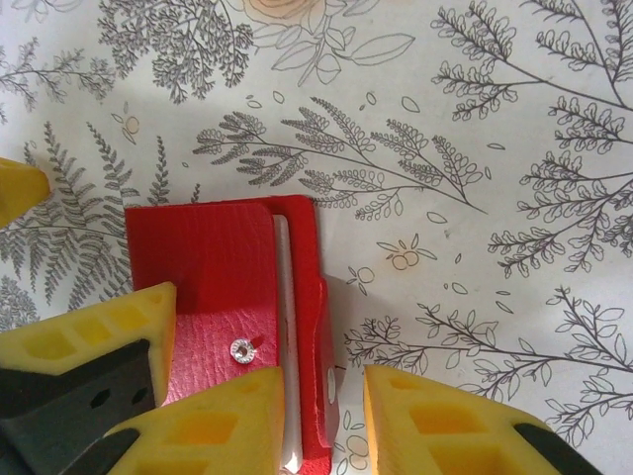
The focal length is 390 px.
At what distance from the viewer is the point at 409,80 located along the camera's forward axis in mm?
122

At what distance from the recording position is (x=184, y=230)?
0.473ft

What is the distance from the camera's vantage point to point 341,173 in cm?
13.4

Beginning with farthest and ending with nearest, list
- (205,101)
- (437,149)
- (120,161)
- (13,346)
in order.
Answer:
1. (120,161)
2. (205,101)
3. (437,149)
4. (13,346)

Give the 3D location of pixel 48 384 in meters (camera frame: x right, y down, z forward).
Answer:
(-0.064, 0.035, 0.091)

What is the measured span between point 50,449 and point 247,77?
0.423ft

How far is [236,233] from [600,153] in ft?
0.370

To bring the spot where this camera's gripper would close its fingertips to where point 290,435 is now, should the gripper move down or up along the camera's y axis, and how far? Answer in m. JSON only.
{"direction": "down", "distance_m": 0.037}

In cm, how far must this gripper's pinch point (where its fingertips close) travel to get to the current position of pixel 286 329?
4.5

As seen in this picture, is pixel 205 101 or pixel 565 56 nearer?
pixel 565 56

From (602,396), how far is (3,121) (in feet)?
0.934

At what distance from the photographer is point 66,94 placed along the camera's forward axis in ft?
0.593

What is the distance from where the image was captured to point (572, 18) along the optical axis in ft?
0.343

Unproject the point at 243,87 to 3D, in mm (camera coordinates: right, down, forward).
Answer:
(-28, -56, 145)

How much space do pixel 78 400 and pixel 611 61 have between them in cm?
16.3

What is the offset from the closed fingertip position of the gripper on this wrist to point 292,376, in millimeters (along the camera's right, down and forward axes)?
(-11, 14, 45)

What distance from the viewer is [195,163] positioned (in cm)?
15.7

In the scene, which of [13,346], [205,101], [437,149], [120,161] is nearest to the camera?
[13,346]

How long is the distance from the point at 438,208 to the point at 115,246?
0.475 feet

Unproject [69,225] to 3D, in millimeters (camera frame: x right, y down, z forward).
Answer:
(-123, -6, 189)

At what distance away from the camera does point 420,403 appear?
7.1cm

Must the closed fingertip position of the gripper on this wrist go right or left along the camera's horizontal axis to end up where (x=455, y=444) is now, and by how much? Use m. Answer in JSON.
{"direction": "right", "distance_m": 0.020}

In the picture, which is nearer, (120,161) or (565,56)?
(565,56)

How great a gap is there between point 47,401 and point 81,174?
127 mm

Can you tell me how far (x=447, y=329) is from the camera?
0.125m

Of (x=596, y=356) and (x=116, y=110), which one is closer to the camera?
(x=596, y=356)

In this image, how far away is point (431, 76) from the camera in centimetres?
12.0
